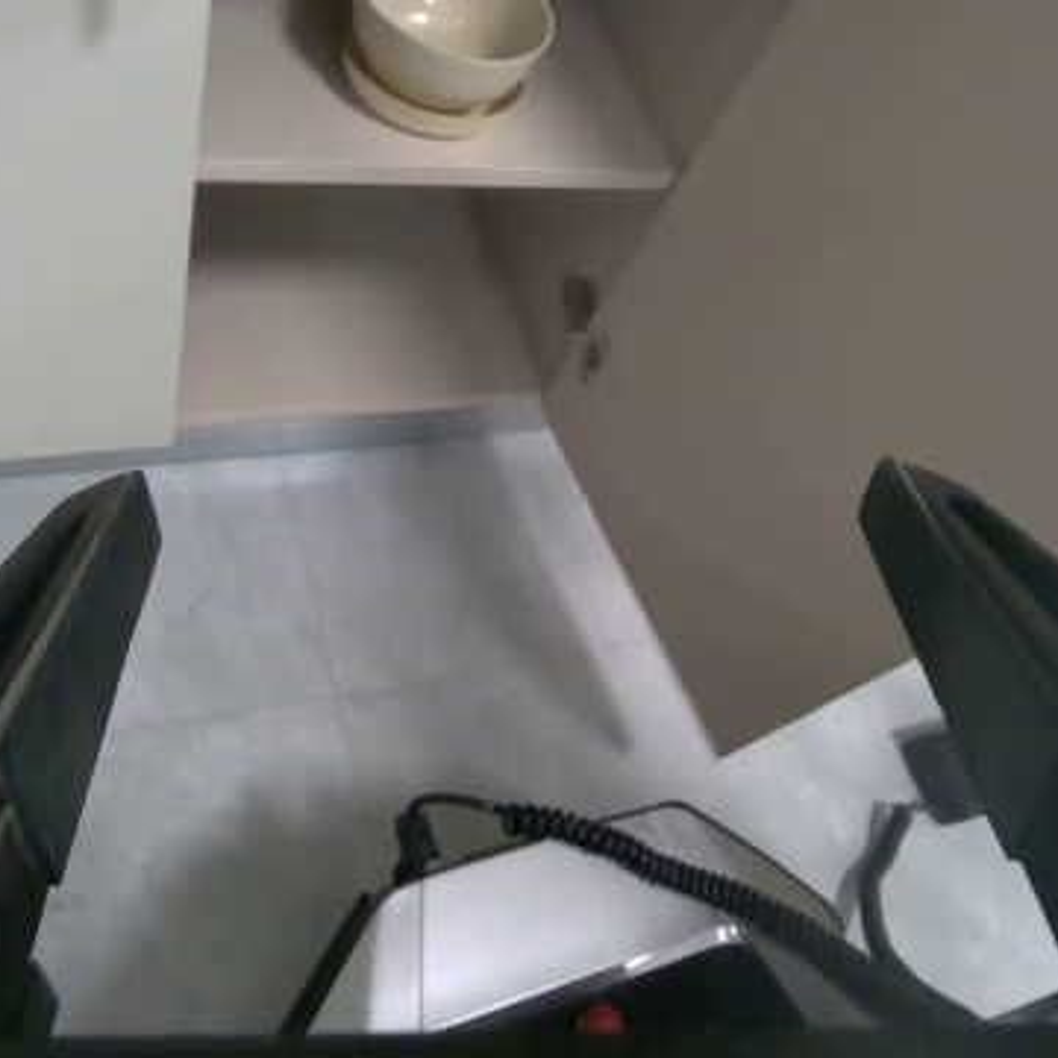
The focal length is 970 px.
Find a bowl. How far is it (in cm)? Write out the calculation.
Pixel: (468, 69)
Edge pixels: (362, 55), (539, 55)
Size in the image = 539 - 362 = 177 px
True size ≈ 12.9 cm
Depth = focal length · true size / size in the image = 970 · 12.9 / 177 = 70.7 cm
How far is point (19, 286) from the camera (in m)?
0.65
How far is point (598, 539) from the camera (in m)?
1.09
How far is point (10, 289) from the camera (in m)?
0.65
